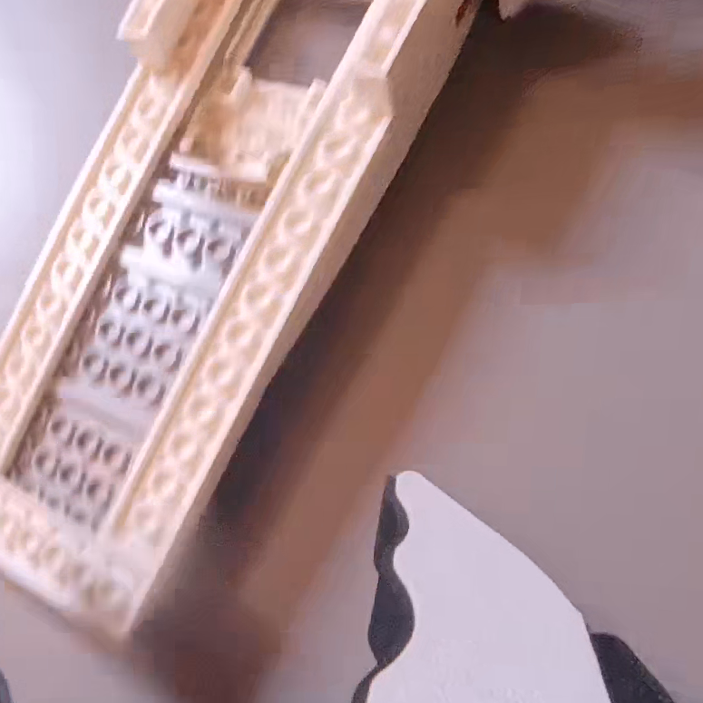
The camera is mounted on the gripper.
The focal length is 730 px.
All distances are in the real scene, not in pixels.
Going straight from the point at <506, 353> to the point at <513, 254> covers 2.1 centimeters.
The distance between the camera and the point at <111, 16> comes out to 20.2 centimeters.
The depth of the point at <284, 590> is 14.7 centimeters.
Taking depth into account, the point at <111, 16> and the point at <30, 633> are 15.7 centimeters apart.
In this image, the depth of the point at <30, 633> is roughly 14.6 centimeters.
